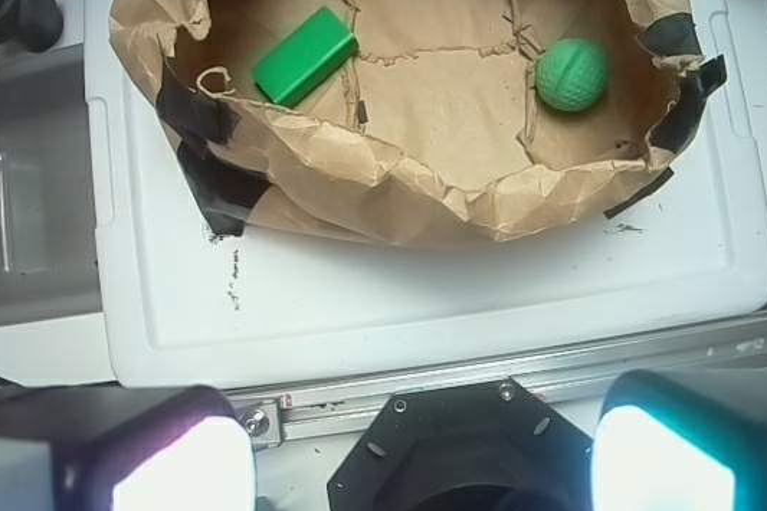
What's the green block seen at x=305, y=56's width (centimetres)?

3.3

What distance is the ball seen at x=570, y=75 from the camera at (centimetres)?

25.7

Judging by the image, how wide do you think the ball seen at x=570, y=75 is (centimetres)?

4.0

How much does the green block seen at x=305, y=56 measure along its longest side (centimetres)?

6.3

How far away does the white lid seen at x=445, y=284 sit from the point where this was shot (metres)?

0.284

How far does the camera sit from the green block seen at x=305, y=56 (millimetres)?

277

